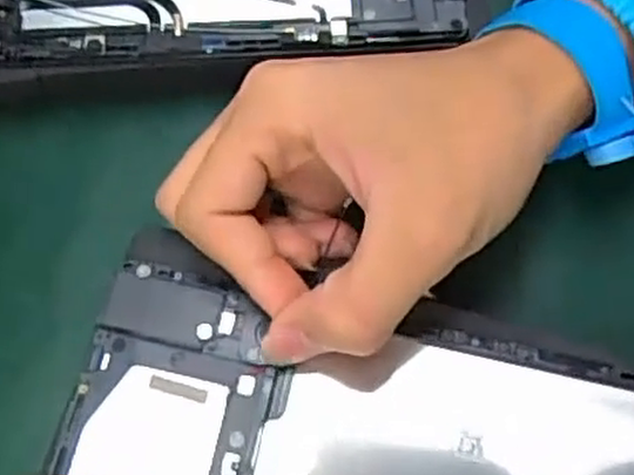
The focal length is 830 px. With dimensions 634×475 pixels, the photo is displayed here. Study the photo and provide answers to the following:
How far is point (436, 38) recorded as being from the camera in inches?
12.40

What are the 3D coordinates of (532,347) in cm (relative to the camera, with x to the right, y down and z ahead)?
(6.7, 3.3, 27.3)

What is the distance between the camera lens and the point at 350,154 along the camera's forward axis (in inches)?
9.93

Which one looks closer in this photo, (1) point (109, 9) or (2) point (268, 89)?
(2) point (268, 89)

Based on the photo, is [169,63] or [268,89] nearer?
[268,89]

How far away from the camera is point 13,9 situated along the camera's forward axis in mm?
316

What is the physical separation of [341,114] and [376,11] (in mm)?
80

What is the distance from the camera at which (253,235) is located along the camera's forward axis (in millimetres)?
258

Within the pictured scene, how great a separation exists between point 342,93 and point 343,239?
0.167 ft

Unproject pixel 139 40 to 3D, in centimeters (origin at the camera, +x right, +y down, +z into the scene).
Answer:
(-7.0, -7.7, 31.4)

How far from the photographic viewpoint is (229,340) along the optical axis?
272mm

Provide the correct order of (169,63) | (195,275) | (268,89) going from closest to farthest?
(268,89), (195,275), (169,63)

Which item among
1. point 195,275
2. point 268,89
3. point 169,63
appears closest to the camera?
point 268,89

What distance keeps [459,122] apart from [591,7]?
6.2 centimetres

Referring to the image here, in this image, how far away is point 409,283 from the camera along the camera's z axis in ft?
0.79

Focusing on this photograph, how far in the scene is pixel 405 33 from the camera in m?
0.32

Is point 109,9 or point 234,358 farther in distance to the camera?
point 109,9

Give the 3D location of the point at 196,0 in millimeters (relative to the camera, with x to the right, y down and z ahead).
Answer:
(-48, -95, 322)

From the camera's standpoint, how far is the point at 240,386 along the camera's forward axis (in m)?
0.27

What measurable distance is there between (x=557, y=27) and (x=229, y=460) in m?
0.17

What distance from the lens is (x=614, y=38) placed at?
0.27 meters

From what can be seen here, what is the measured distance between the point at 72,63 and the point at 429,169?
149mm

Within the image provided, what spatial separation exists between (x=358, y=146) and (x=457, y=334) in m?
0.07
